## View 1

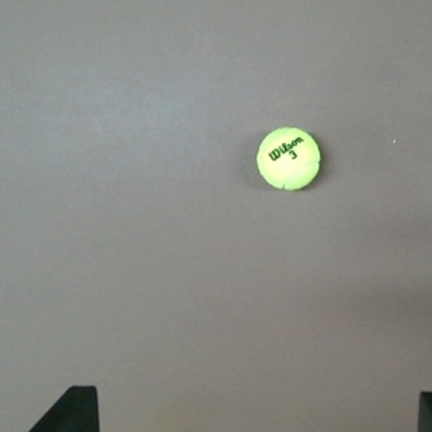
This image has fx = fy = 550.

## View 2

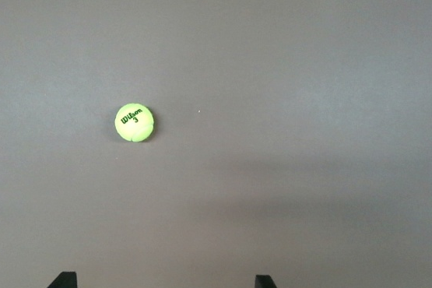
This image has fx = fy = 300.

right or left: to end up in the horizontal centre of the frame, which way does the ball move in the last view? right
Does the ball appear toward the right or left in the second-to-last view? right
